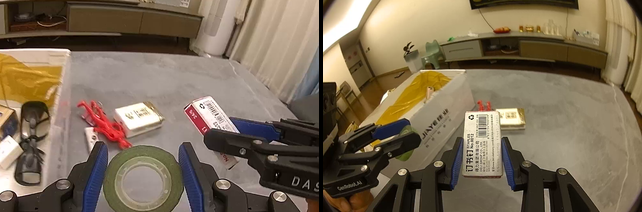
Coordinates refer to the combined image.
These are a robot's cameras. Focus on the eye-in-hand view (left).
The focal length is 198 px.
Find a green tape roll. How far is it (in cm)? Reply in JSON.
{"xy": [143, 183], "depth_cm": 25.8}
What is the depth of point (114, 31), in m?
1.484
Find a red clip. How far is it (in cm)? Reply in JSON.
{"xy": [104, 125], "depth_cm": 31.4}
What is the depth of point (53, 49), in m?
0.267
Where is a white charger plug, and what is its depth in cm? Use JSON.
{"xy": [5, 153], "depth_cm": 21.3}
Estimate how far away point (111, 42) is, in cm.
167.7
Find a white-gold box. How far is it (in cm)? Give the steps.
Pixel: (140, 118)
Edges: (134, 103), (144, 133)
Size in pixels = √((144 - 134)² + (133 - 103)²) = 32 px
Physical size ≈ 5.6 cm
Depth = focal length · physical size / size in pixels = 198 · 5.6 / 32 = 34.6 cm
